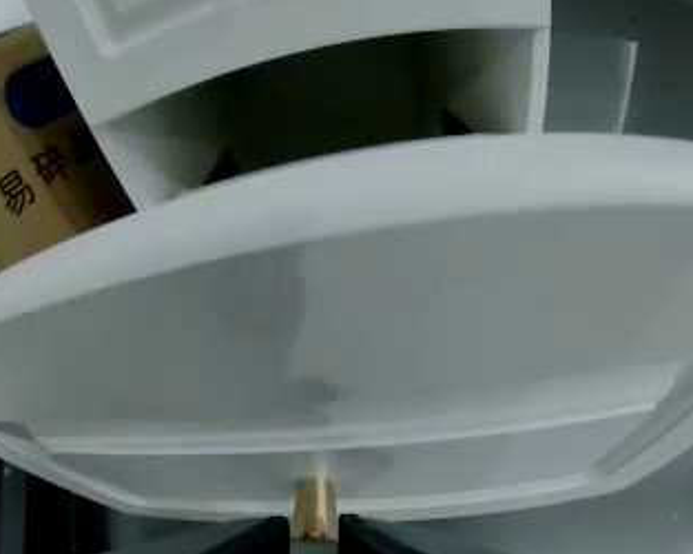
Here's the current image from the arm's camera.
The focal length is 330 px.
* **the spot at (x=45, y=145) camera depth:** 28.7 cm
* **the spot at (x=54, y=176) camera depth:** 30.1 cm
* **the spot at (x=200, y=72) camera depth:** 23.8 cm
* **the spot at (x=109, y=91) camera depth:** 23.4 cm
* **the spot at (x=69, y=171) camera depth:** 32.2 cm
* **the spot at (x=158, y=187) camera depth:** 31.1 cm
